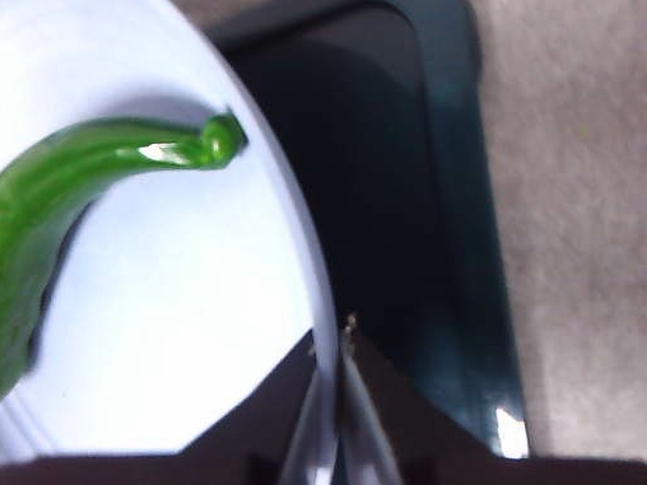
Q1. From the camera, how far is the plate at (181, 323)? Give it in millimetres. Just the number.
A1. 165

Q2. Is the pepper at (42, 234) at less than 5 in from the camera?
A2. nope

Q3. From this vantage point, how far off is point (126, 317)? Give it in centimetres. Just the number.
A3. 17.8

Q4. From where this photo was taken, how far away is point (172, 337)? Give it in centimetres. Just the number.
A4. 16.9

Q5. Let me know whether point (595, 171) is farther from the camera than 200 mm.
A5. nope

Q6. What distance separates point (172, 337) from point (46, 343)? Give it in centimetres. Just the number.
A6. 6.1

